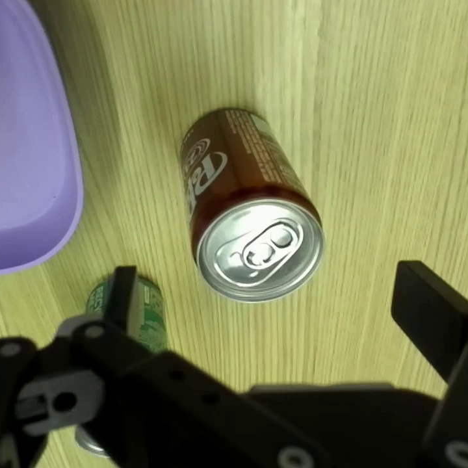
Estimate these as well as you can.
[request] In the image, to move the green can @ (154, 320) to the dark red soda can @ (234, 155), is the direction down or up?
[reply] Up.
[request] Based on the image, is the dark red soda can @ (234, 155) more than 0.03 meters across?
[reply] Yes.
[request] The dark red soda can @ (234, 155) is the target. Which way does the green can @ (154, 320) have to move in the image to reach it, right or left?
[reply] Right.
